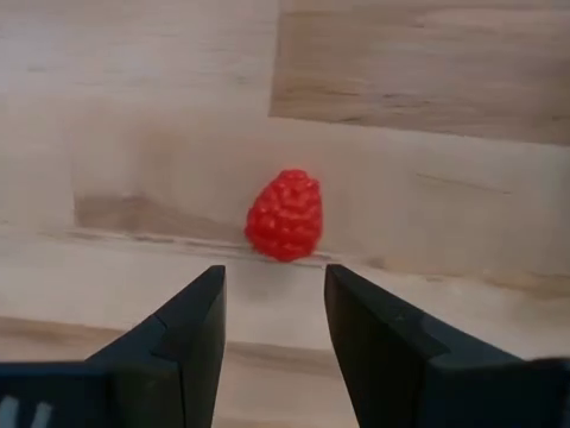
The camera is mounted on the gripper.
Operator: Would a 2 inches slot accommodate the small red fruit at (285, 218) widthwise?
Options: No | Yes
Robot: Yes
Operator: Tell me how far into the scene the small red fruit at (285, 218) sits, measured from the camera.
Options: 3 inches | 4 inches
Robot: 4 inches
